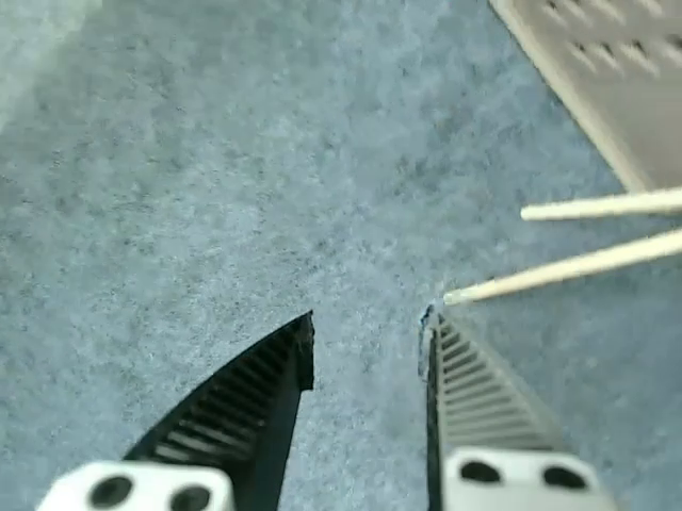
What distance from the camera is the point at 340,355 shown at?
0.21 m

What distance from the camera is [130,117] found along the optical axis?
6.95 inches

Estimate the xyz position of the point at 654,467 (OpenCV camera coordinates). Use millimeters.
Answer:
(147, 100, 225)

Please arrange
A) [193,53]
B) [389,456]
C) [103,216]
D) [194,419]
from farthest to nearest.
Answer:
[389,456], [103,216], [193,53], [194,419]

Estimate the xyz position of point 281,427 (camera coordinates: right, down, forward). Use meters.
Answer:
(-0.013, 0.037, 0.103)

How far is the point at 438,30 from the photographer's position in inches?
6.30

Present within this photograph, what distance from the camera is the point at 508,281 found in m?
0.19

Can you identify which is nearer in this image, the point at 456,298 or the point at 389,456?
the point at 456,298

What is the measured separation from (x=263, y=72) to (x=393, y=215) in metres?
0.07

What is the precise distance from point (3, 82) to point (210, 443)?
0.17 meters

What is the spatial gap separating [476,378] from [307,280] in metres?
0.10

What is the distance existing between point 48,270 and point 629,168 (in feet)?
0.75

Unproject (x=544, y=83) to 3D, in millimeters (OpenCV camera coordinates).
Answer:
(68, -58, 164)

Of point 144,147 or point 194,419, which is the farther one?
point 144,147

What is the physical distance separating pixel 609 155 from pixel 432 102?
0.214 feet

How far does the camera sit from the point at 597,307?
19.3 cm

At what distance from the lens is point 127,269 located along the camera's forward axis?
19.9cm

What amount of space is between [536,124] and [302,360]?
11.6cm

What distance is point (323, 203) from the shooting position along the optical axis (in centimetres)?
18.4

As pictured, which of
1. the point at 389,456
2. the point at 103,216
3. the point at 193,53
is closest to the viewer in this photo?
the point at 193,53

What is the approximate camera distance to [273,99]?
0.17 m

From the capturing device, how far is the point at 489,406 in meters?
0.09
